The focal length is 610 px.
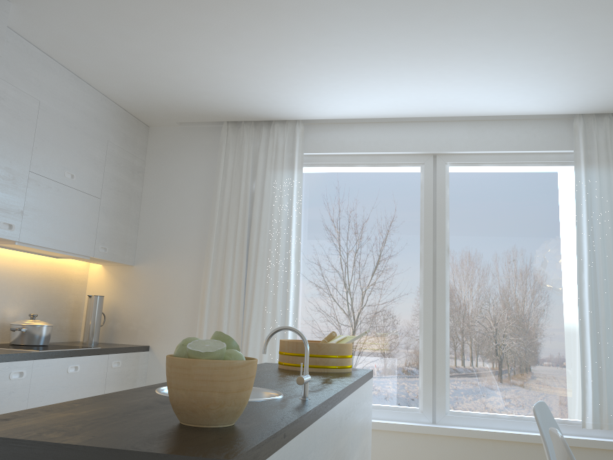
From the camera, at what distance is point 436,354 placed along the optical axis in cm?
434

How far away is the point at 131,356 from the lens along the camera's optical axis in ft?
14.6

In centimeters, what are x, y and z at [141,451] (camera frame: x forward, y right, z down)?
(107, -28, 38)

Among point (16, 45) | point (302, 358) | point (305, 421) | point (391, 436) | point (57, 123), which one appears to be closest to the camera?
point (305, 421)

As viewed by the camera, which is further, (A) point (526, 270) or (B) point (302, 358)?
(A) point (526, 270)

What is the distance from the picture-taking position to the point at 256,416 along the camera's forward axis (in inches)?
59.8

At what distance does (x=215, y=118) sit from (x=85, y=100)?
1015 mm

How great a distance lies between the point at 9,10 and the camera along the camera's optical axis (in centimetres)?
312

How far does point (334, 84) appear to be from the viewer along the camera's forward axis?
392 centimetres

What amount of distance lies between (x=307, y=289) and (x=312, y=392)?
100 inches

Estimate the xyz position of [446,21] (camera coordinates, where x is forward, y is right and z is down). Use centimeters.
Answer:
(303, 71, -106)

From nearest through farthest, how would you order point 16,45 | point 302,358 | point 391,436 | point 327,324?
1. point 302,358
2. point 16,45
3. point 391,436
4. point 327,324

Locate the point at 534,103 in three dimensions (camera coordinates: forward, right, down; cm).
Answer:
(410, 154, -86)

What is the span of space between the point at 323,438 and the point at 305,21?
6.87 feet

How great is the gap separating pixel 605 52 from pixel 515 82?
574 mm

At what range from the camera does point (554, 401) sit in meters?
4.18

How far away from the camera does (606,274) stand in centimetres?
407

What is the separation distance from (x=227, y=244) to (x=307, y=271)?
25.2 inches

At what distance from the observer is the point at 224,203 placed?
15.5 feet

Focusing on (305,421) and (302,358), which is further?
(302,358)

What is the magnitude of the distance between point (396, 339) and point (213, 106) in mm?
2155

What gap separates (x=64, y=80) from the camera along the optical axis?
3.85 metres
